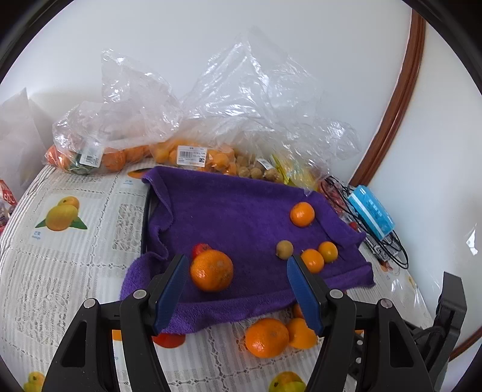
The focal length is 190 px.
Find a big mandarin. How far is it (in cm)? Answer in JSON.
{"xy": [211, 270], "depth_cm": 15.7}
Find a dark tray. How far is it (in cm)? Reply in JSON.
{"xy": [147, 211], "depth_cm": 19.4}
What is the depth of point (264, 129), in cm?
29.9
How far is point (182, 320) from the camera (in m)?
0.12
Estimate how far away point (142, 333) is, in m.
0.05
